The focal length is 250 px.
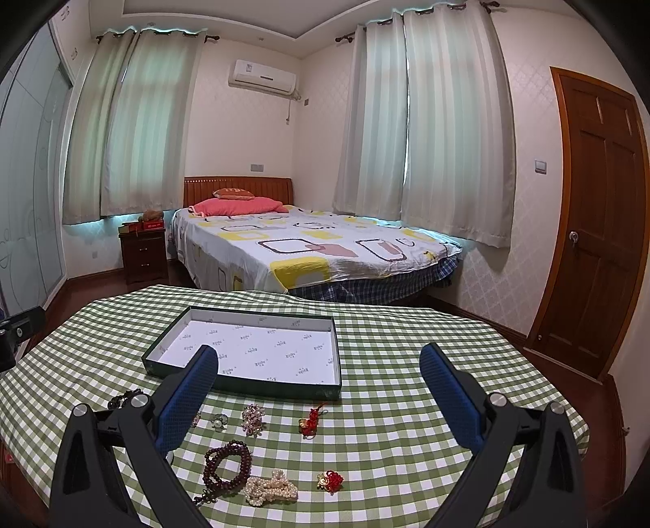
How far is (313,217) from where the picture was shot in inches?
84.38

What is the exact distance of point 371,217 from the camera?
6.688 ft

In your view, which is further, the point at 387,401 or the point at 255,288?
the point at 255,288

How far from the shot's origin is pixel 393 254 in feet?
3.96

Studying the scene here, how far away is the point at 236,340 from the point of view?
468 millimetres

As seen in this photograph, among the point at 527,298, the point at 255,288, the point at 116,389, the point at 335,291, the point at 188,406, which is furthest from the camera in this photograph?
the point at 527,298

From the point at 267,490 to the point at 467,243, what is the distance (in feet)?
5.93

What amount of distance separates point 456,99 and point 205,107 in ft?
7.93

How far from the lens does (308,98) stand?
2511mm

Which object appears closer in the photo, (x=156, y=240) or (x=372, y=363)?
(x=372, y=363)

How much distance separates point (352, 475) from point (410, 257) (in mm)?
1173

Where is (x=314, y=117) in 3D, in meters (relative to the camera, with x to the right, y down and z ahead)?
(-0.027, -1.913, 2.501)

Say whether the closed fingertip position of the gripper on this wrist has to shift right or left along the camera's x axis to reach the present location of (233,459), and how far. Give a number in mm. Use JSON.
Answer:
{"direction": "left", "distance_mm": 99}

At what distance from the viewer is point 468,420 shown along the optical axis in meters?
0.07

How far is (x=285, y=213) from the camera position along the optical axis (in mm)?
2408

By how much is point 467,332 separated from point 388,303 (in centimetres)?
63.0

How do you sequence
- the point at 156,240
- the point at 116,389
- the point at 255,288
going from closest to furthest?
the point at 116,389 < the point at 255,288 < the point at 156,240

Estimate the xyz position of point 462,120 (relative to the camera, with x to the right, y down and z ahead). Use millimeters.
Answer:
(1009, -1093, 1242)

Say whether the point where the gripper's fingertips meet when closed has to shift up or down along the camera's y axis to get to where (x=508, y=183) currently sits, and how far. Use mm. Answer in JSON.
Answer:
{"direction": "up", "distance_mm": 640}

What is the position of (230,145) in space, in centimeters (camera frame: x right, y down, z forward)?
(-97.3, -151.4, 241.1)

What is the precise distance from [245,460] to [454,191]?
1.77 metres

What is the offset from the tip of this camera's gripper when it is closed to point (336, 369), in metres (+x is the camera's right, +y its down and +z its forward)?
(0.031, 0.112, 0.259)

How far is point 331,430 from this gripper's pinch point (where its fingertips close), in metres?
0.23

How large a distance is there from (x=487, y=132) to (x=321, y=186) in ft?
6.03

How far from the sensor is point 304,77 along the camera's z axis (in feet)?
8.11

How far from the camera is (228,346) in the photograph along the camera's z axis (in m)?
0.45

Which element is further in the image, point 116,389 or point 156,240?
point 156,240
